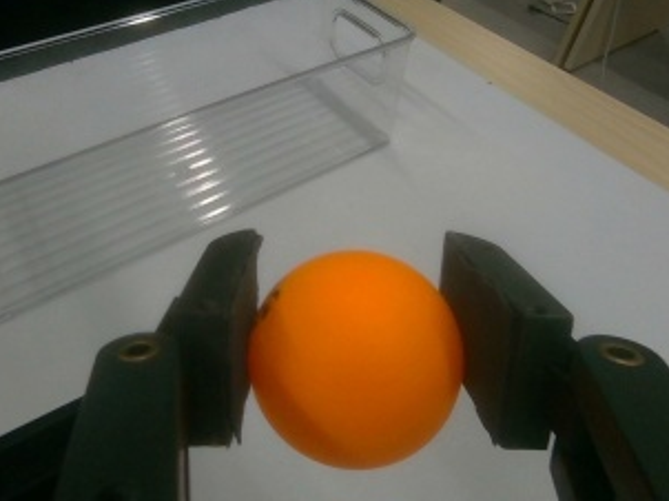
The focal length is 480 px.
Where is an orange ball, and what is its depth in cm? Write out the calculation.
Position in the image: (355, 340)
Opposite edges: (279, 283), (431, 435)
Size in the image = sqrt((431 - 279)^2 + (435 - 283)^2) = 215 px
Physical size: about 3.7 cm
Depth = focal length * physical size / size in the image = 480 * 3.7 / 215 = 8.3 cm
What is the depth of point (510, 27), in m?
1.773
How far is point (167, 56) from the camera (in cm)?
28.4
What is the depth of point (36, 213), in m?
0.198
